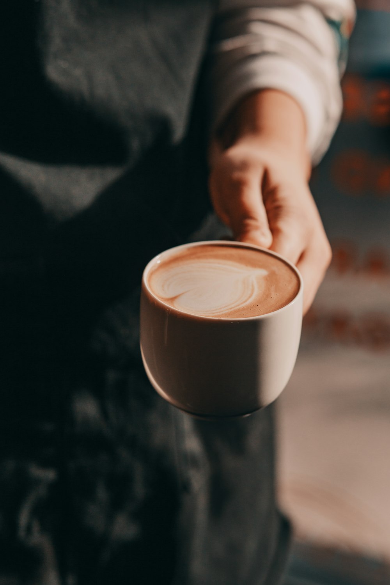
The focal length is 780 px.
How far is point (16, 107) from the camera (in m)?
0.484
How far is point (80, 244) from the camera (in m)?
0.512
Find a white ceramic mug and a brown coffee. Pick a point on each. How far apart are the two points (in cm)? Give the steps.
White ceramic mug: pixel (217, 350), depth ≈ 40.8 cm
Brown coffee: pixel (223, 280), depth ≈ 45.4 cm
Difference across the image ≈ 3.7 cm
Depth difference = 45.4 − 40.8 = 4.6 cm
Distance = √(difference across the image² + depth difference²) = √(3.7² + 4.6²) = 5.9 cm
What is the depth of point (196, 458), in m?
0.546
